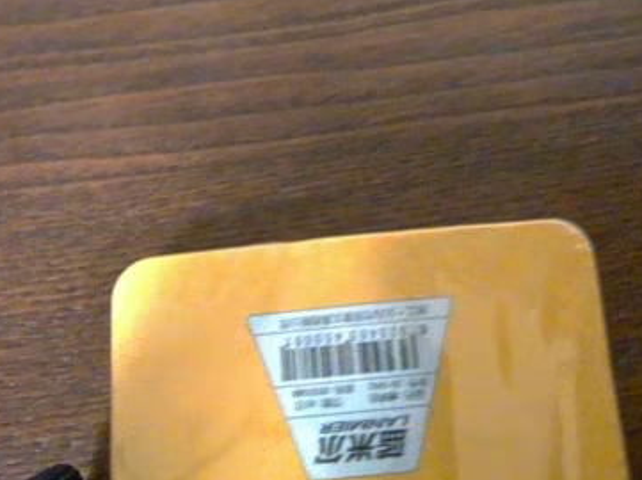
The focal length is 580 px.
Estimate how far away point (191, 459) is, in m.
0.089
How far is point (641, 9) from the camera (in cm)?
11.6
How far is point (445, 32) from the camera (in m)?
0.116
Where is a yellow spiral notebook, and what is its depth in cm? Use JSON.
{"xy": [370, 457], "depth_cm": 8.7}
